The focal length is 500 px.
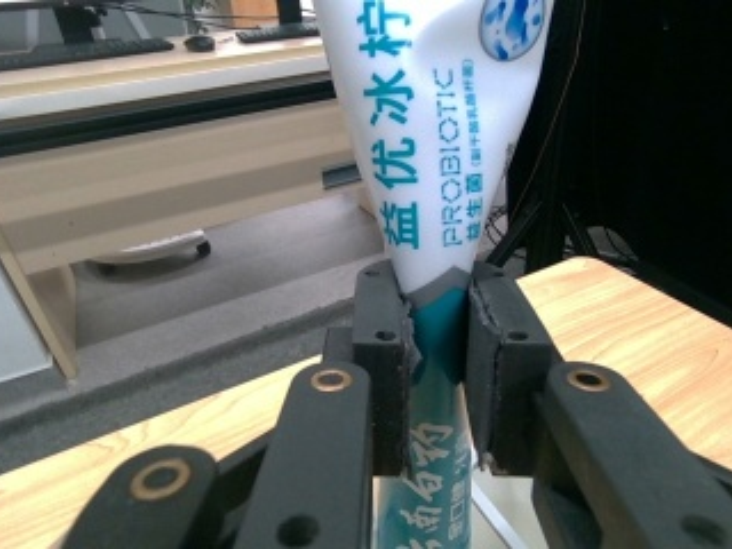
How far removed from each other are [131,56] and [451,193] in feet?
4.745

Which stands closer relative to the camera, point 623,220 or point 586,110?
point 586,110

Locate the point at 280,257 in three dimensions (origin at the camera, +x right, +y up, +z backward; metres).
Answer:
(-0.321, 0.065, -1.882)

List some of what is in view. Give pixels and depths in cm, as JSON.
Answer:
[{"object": "white-and-teal squeezable toothpaste tube", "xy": [433, 172], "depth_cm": 8.2}]

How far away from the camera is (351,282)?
5.559 ft

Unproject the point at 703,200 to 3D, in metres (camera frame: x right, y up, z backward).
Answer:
(0.848, 0.187, -1.214)

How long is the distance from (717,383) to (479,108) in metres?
0.420

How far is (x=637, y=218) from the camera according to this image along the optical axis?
1.415 meters

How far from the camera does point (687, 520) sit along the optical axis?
0.048m

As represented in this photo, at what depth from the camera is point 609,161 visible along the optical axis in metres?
1.438

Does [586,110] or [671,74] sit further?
[586,110]

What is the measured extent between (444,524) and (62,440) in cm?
136.8

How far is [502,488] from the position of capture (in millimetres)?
225

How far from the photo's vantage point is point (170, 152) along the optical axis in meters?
1.248

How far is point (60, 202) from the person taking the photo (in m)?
1.185

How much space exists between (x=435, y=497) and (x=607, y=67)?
1528 mm

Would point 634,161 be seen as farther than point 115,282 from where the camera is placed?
No

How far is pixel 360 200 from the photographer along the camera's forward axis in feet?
7.287
